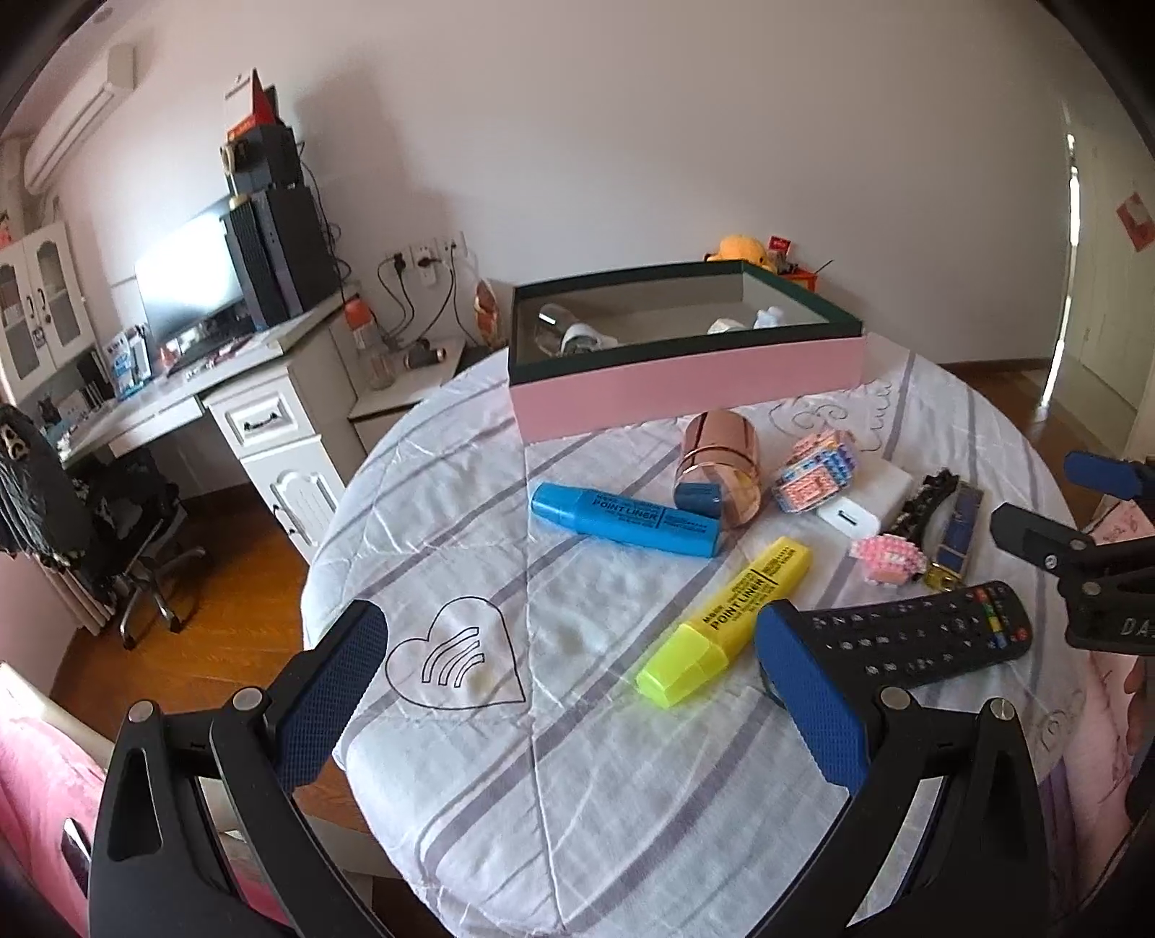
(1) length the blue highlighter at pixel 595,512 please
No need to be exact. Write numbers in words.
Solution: Ten centimetres.
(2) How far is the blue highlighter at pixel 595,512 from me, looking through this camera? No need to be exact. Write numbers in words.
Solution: Twenty-three centimetres.
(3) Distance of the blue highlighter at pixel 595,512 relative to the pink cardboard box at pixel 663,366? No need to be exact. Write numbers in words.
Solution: Twelve centimetres.
